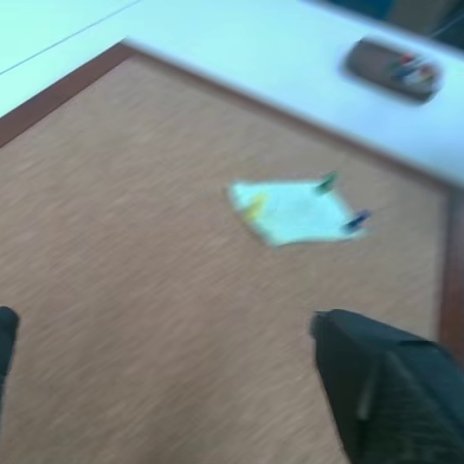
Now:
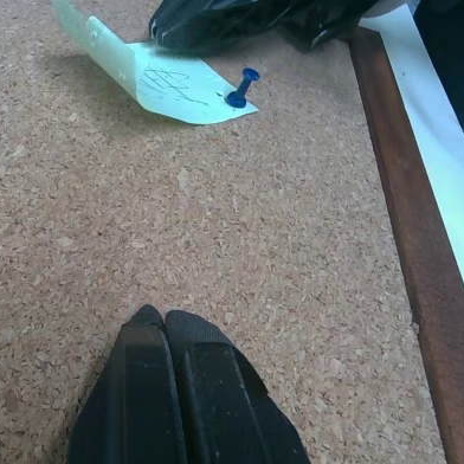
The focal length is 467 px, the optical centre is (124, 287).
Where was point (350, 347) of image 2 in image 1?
hidden
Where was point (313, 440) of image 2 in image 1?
hidden
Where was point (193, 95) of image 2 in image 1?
[325, 218]
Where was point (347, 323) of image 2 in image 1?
hidden
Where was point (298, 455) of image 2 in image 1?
on the gripper
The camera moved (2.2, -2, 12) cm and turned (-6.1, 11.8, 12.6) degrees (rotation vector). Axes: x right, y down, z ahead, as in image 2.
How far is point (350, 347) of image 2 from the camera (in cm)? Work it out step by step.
In image 1: hidden, so can't triangulate
Depth by eye ~ 11.6 cm
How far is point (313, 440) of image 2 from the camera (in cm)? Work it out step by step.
In image 1: hidden, so can't triangulate
Depth by eye ~ 9.9 cm
